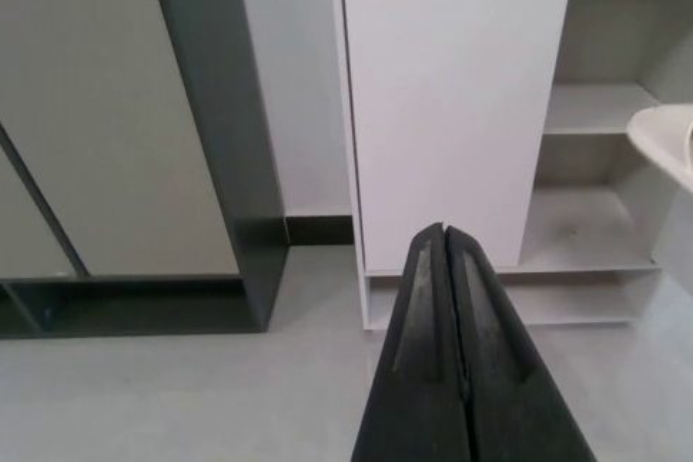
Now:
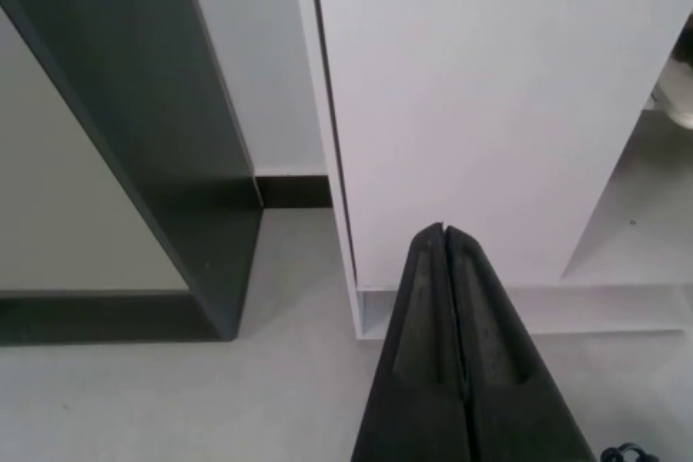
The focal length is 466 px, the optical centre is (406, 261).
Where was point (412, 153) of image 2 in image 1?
[403, 157]
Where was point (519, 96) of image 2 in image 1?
[468, 115]
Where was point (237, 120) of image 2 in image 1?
[276, 172]
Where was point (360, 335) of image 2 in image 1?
[366, 325]
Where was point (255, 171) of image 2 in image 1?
[286, 213]
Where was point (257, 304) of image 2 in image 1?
[284, 309]
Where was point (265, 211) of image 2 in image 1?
[291, 248]
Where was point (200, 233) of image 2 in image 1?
[249, 237]
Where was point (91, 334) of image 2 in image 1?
[151, 328]
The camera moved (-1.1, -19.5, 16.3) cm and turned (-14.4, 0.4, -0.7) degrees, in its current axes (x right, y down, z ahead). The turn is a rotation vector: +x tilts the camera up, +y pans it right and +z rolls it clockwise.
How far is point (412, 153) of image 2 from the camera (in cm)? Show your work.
In image 1: (403, 157)
Lens distortion: small
With the camera's turn undone = (403, 157) rotated by (14.4, -0.4, 0.7) degrees = (401, 24)
Parallax in y = 24 - 153 = -129 px
Pixels from centre = 24 - 261 = -237 px
Depth = (focal length * move down - pixels from centre * move ahead) / parallax = (466 * (-19.5) - (-237) * 16.3) / (-129) = (-9087 - (-3863.1)) / (-129) = -5223.9 / (-129) = 40.5 cm
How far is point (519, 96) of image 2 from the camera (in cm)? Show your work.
In image 1: (468, 115)
Lens distortion: small
With the camera's turn undone = (468, 115) rotated by (14.4, -0.4, 0.7) degrees = (475, -27)
Parallax in y = -27 - 96 = -123 px
Pixels from centre = -27 - 261 = -288 px
Depth = (focal length * move down - pixels from centre * move ahead) / parallax = (466 * (-19.5) - (-288) * 16.3) / (-123) = (-9087 - (-4694.4)) / (-123) = -4392.6 / (-123) = 35.7 cm
